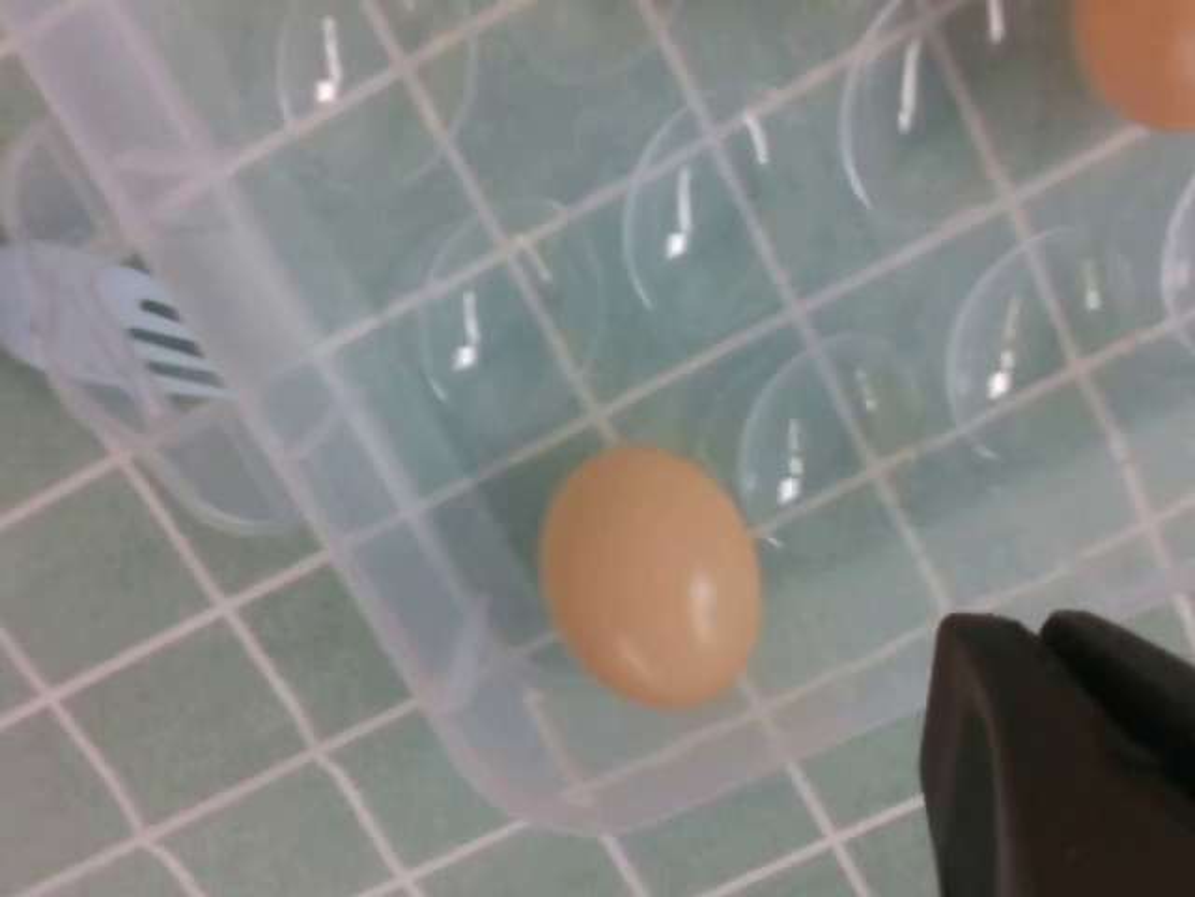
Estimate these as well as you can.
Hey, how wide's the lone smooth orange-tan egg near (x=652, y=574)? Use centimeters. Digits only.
4.1

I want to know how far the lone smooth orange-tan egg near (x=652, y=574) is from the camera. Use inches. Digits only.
8.1

